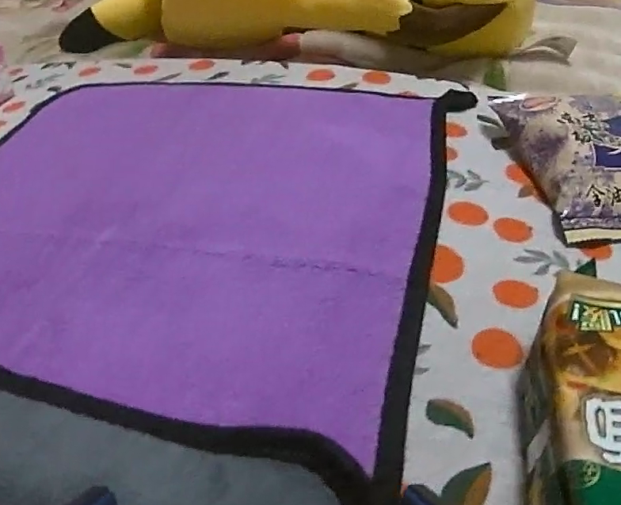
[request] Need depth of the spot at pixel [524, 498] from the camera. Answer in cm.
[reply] 16.4 cm
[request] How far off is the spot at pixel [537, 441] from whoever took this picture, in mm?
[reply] 166 mm
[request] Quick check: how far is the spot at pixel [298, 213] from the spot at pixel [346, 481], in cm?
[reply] 15.8 cm
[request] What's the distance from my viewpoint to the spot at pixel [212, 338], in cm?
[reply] 22.0 cm
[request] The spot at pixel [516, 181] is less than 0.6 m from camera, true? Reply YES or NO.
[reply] YES
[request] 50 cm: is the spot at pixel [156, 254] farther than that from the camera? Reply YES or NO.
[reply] NO
